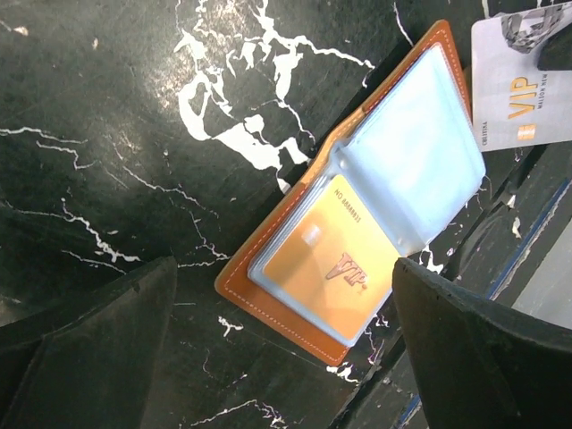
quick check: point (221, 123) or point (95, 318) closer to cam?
Point (95, 318), it seems.
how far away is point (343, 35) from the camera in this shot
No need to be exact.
0.16 m, roughly.
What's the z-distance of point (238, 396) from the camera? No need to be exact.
Approximately 0.20 m.
